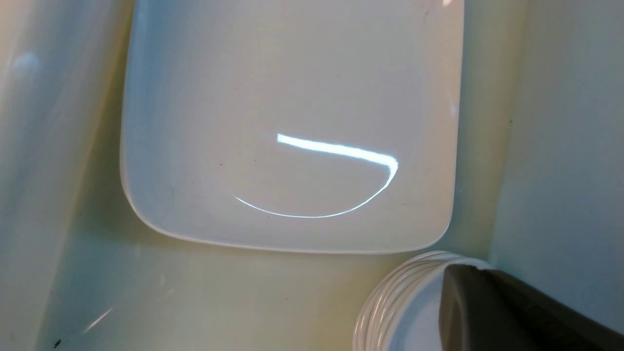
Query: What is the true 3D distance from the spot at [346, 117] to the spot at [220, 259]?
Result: Around 141 mm.
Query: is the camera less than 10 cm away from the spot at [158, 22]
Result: No.
